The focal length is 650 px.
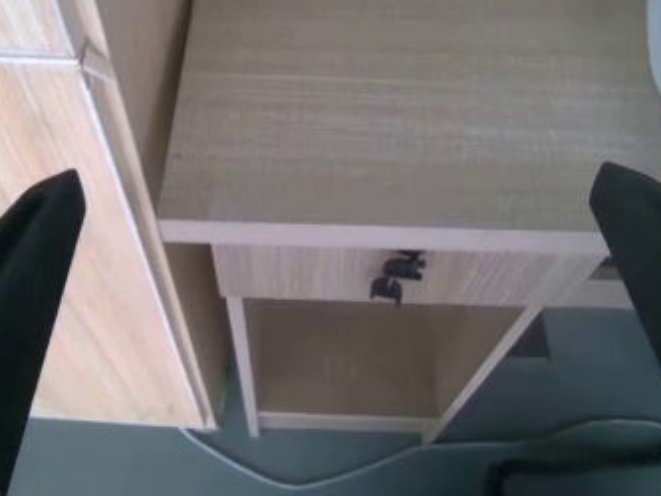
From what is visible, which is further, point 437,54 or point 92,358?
point 92,358

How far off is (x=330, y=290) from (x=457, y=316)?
38.0cm

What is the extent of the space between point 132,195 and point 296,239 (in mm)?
124

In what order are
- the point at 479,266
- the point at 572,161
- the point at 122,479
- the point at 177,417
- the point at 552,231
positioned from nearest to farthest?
the point at 552,231 < the point at 572,161 < the point at 479,266 < the point at 177,417 < the point at 122,479

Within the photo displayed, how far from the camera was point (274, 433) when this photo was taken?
3.500 ft

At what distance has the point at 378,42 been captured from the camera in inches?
20.41

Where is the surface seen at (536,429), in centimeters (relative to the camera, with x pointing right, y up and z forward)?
(32.9, -29.3, 111.5)

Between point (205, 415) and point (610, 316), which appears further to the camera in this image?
point (610, 316)

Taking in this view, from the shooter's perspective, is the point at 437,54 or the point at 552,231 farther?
the point at 437,54

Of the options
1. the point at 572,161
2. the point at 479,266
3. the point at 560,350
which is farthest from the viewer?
the point at 560,350

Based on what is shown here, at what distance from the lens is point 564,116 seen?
495 mm

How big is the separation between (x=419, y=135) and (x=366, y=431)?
71.4 cm

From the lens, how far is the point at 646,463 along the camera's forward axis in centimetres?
110.8

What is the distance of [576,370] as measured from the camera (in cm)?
117.1

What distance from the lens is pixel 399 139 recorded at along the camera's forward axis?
1.544 feet

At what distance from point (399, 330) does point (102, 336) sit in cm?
50.7

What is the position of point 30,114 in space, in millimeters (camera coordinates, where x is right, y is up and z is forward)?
(-180, 80, 378)

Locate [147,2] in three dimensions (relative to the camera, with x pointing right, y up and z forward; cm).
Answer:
(-12.5, 16.7, 43.5)

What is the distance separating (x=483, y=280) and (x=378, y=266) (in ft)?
0.317

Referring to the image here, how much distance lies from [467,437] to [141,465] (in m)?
0.518

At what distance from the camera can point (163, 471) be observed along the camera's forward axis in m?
1.023

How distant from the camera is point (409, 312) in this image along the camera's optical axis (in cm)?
106.0

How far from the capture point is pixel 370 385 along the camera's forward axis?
997 mm
